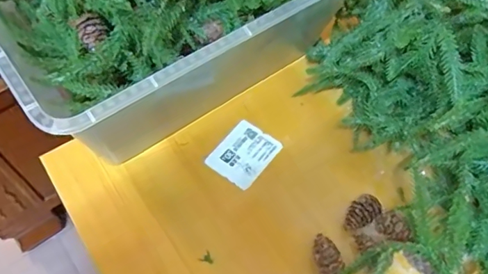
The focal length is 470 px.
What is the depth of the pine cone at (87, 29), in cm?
35.7
